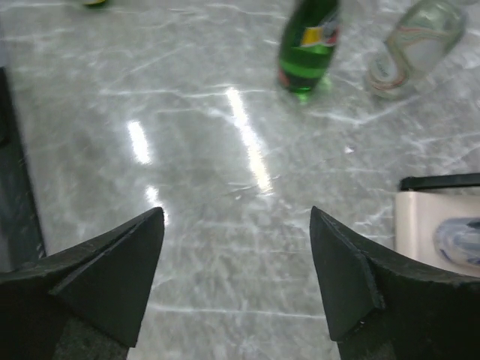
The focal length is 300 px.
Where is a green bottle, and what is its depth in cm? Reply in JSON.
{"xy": [310, 33], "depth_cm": 29.2}
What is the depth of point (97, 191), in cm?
38.8
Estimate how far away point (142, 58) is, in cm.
42.2
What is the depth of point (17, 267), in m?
0.37
